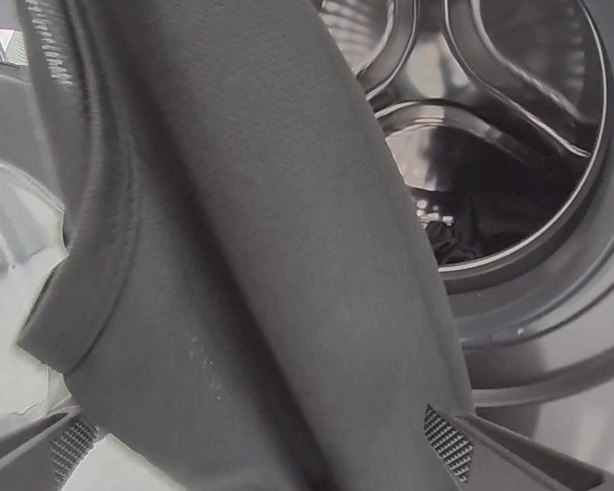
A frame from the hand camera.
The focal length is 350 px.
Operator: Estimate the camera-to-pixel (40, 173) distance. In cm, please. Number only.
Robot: 24.6
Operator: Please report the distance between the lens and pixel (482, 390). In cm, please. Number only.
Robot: 26.5
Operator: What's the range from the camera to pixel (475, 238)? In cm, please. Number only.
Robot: 38.4
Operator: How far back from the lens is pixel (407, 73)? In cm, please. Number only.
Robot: 42.2
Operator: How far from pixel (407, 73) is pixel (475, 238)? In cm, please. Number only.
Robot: 22.1
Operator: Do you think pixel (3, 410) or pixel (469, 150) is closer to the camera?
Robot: pixel (3, 410)
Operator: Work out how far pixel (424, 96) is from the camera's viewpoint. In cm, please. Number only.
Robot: 43.2
